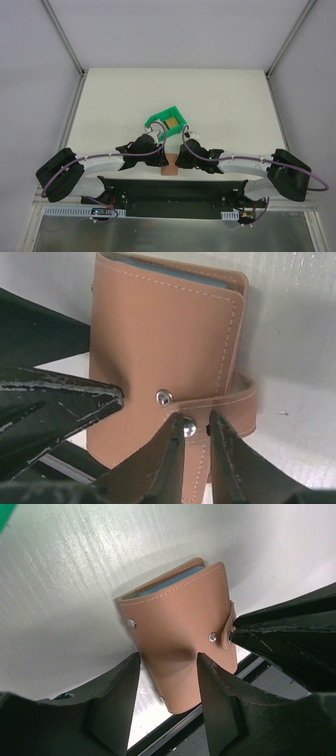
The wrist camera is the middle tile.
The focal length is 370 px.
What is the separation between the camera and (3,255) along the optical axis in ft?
0.713

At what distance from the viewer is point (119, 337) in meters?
0.168

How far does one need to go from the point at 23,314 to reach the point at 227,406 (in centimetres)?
10.5

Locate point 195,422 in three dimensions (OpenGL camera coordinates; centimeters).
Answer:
(1.2, -1.9, -16.0)

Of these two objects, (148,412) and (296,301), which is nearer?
(296,301)

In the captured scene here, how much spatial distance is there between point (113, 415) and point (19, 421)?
0.049 meters

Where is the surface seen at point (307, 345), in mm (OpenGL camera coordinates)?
(54, 13, -139)

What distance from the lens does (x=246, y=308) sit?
0.485 feet

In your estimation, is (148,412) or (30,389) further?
(148,412)

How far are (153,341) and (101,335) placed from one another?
0.106 feet

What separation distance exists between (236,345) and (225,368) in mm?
10

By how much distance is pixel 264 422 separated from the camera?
0.159m

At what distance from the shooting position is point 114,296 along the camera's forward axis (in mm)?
163

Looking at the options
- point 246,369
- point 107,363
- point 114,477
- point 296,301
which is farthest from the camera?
point 107,363

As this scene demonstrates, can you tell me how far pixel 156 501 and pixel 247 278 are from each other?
0.105m

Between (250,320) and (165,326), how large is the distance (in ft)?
0.114

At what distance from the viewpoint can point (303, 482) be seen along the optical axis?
0.158 metres

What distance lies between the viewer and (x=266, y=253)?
0.447 ft

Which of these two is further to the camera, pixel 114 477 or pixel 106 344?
pixel 106 344

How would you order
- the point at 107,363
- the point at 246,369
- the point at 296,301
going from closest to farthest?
the point at 296,301 < the point at 246,369 < the point at 107,363

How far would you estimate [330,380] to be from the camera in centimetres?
13.8

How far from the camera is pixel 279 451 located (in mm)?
159

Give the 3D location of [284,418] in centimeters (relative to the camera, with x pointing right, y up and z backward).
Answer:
(4.9, -1.7, -15.3)
